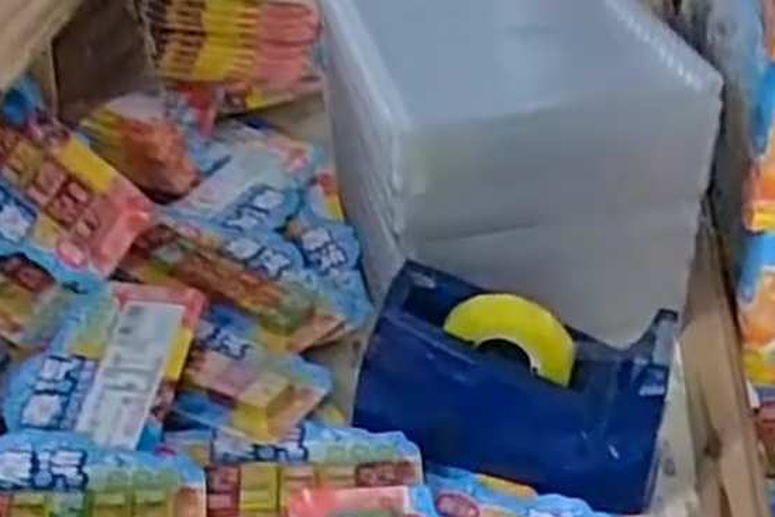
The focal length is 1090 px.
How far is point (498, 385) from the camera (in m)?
0.458
